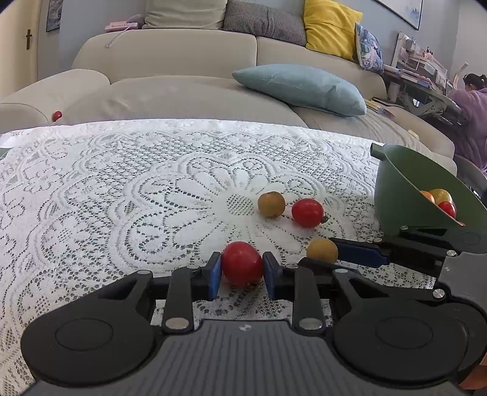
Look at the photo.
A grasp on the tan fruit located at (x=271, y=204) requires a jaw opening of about 0.03 meters.
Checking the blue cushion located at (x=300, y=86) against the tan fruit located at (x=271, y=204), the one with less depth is the tan fruit.
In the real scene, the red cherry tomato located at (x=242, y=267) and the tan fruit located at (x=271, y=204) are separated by 0.09 meters, point to point.
